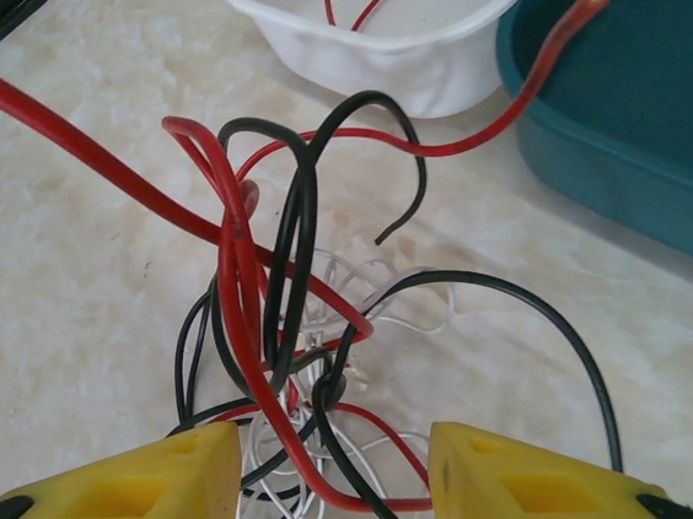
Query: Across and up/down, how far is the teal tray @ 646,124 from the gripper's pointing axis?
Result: Right by 14.0 cm; up by 3.6 cm
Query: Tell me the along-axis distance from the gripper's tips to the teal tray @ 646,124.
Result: 15.0 cm
